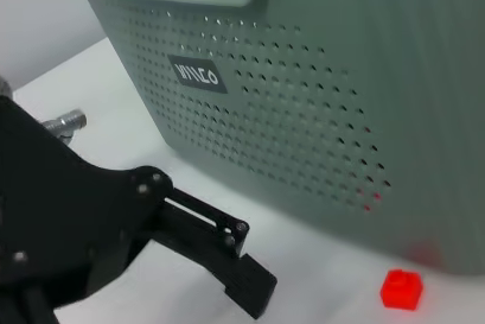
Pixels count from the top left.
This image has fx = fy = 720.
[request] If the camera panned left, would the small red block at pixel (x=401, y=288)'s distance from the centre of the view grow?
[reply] yes
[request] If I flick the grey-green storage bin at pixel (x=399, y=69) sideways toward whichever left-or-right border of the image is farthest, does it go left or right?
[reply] left
